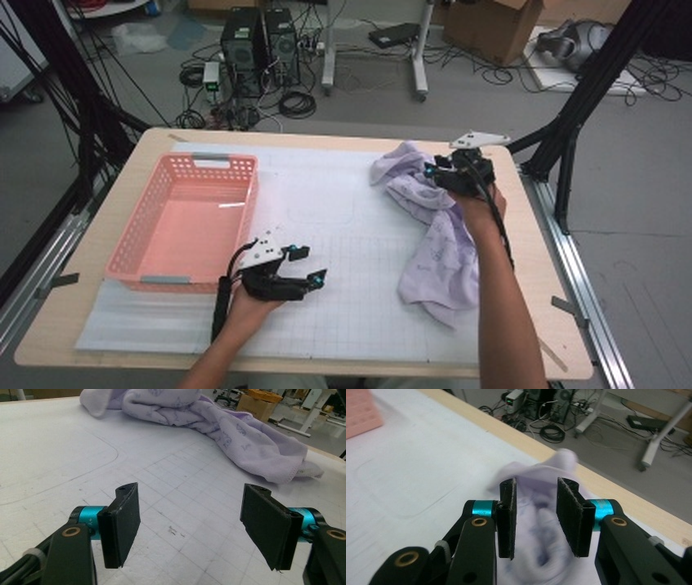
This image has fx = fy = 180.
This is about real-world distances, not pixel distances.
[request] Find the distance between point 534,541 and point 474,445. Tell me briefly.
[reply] 21.6 cm
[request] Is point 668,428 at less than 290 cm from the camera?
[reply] Yes.
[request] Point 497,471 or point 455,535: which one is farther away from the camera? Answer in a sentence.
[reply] I think point 497,471.
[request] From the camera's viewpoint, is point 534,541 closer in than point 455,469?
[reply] Yes.
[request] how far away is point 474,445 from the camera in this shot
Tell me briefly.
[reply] Approximately 34.2 cm.
